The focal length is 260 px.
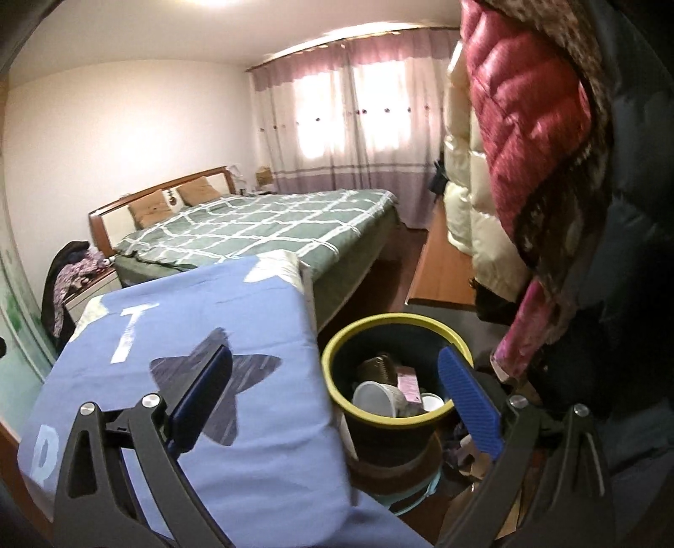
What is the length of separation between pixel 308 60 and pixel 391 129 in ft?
4.899

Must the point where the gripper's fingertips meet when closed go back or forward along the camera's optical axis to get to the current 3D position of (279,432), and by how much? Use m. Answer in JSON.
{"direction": "forward", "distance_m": 0.102}

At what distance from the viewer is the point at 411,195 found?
2787 mm

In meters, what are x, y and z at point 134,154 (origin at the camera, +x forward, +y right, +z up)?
(1.843, -2.051, 1.250)

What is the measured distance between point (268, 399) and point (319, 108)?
133.84 inches

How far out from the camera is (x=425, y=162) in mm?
2569

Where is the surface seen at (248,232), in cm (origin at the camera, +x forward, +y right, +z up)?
(156.2, -54.0, 27.4)

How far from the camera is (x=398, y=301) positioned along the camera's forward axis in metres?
1.893

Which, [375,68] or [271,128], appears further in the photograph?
[271,128]

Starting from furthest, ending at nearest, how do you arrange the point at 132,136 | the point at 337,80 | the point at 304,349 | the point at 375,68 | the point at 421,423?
the point at 337,80, the point at 375,68, the point at 132,136, the point at 304,349, the point at 421,423

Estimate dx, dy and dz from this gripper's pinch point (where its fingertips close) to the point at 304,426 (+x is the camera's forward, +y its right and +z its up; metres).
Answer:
(0.109, -0.032, -0.121)

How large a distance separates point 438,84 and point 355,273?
7.893 ft

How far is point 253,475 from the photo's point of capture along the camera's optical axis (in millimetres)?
185

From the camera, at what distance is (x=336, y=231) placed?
1331 mm

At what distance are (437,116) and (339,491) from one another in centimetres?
308.2

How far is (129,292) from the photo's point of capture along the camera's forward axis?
52.2 centimetres

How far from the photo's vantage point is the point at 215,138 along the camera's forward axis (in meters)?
2.740

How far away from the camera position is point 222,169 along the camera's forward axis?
2908 mm

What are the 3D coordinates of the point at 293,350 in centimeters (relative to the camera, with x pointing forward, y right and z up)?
(34.7, -5.7, -10.3)

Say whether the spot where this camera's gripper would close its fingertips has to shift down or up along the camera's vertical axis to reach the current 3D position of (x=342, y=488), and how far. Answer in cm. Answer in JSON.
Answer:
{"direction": "down", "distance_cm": 15.2}

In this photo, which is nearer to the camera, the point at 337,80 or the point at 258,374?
the point at 258,374

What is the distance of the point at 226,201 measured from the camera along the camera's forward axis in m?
2.600

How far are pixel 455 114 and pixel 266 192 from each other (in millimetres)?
3478

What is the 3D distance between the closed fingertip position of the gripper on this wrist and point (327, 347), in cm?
28.9

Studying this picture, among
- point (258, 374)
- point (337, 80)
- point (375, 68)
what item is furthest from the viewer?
point (337, 80)

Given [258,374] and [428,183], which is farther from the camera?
[428,183]

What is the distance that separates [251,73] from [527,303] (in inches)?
168.65
